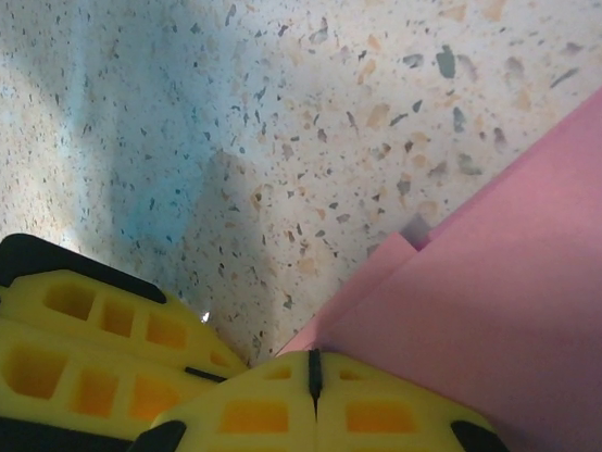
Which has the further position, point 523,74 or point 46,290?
point 46,290

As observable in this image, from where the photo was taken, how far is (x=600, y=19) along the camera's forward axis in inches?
2.11

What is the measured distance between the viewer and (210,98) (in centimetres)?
10.7

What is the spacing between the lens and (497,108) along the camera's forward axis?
64mm

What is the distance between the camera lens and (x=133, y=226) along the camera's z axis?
14.2 cm

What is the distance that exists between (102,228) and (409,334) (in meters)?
0.124

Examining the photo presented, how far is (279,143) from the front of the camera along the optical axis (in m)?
0.094

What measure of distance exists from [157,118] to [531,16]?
99 millimetres

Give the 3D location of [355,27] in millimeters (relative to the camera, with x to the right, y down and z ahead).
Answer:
(10, -37, 77)

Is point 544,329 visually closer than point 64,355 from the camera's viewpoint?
Yes

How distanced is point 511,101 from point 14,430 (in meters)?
0.093

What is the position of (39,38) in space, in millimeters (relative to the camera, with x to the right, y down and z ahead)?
(-104, -75, 168)

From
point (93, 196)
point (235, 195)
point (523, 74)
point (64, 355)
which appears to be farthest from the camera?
point (93, 196)

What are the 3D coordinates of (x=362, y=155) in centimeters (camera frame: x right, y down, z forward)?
(1.2, -1.3, 8.1)

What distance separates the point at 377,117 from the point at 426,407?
0.050 m

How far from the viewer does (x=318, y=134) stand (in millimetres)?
86

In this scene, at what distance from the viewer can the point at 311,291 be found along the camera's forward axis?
95 millimetres

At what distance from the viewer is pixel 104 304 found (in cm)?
10.1

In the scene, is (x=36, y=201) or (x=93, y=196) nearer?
(x=93, y=196)

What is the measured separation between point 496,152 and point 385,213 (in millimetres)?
22

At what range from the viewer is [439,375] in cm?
7.3

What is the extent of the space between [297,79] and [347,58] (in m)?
0.013

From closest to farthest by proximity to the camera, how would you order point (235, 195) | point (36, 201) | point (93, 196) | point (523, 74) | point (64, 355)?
point (523, 74) → point (64, 355) → point (235, 195) → point (93, 196) → point (36, 201)
